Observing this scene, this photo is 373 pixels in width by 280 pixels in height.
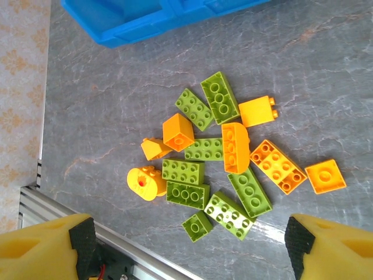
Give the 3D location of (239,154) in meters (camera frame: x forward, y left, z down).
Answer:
(0.280, -0.062, 0.020)

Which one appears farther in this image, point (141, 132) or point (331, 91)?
point (141, 132)

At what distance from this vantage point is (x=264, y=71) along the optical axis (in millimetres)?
293

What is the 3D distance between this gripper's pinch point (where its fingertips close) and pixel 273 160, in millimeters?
203

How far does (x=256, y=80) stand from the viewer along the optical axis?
29.8 cm

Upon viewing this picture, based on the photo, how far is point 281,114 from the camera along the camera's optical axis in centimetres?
28.5

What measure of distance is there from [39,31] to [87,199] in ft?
1.461

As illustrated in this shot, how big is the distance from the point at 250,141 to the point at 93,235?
0.247m

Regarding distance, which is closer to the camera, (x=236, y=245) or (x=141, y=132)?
(x=236, y=245)

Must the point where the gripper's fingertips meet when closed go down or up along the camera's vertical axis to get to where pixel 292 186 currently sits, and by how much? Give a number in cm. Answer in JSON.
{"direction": "down", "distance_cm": 2.2}

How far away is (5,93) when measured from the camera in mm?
538

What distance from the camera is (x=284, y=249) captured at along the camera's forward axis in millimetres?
289

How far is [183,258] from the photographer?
36.5cm

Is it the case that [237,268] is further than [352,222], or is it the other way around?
[237,268]

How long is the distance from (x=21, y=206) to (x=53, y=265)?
701 millimetres

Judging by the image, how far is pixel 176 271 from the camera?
0.375 meters

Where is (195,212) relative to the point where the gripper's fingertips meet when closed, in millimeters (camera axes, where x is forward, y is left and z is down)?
(257, -10, 79)

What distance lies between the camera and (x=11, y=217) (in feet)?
1.986

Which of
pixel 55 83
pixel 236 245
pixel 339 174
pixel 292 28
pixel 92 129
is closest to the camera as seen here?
pixel 339 174

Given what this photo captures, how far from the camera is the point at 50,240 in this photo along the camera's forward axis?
0.068 m

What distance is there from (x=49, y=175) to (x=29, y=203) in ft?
0.418

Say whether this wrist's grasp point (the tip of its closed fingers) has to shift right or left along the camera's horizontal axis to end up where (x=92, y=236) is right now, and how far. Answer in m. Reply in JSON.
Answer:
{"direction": "left", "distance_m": 0.040}

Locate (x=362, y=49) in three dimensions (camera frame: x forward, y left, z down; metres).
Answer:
(0.243, -0.186, -0.095)

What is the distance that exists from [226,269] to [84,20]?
1.377 ft

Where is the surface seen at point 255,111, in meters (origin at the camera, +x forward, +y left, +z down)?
(0.285, -0.083, -0.034)

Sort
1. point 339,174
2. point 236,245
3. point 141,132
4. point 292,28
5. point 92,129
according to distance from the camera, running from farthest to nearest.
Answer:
1. point 92,129
2. point 141,132
3. point 236,245
4. point 292,28
5. point 339,174

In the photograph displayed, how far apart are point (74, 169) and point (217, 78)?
0.372 m
